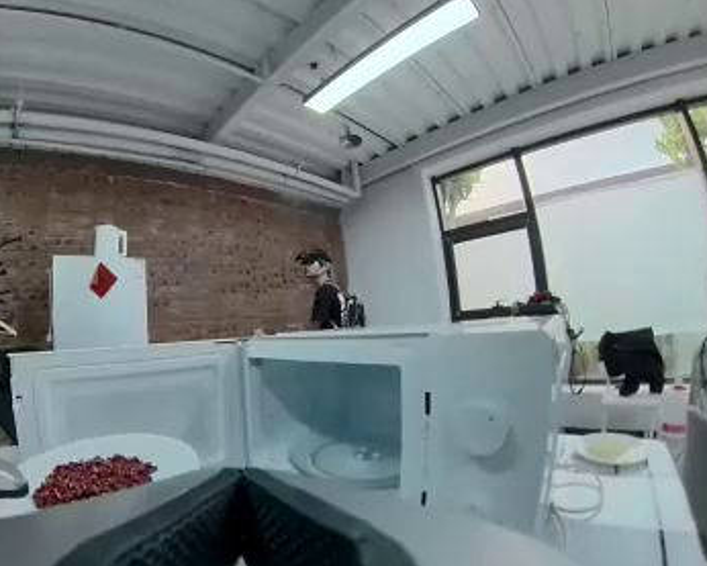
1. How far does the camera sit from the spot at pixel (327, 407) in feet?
From the lens, the spot at pixel (327, 407) is about 2.0 feet away.
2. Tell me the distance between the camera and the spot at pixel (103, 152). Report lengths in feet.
The spot at pixel (103, 152) lies at roughly 5.4 feet from the camera.
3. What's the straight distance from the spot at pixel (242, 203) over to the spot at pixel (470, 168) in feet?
The distance separating the spot at pixel (242, 203) and the spot at pixel (470, 168) is roughly 7.3 feet.
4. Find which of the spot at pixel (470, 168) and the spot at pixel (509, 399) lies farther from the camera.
For the spot at pixel (470, 168) versus the spot at pixel (509, 399), the deeper object is the spot at pixel (470, 168).
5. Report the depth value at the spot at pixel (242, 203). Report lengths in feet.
The spot at pixel (242, 203) lies at roughly 8.9 feet from the camera.
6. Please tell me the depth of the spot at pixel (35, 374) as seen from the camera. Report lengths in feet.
The spot at pixel (35, 374) sits 0.7 feet from the camera.
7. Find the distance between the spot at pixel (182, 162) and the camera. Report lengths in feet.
By my estimate, the spot at pixel (182, 162) is 7.0 feet from the camera.
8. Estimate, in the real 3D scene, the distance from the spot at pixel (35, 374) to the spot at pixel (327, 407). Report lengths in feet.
The straight-line distance between the spot at pixel (35, 374) and the spot at pixel (327, 407) is 1.7 feet.
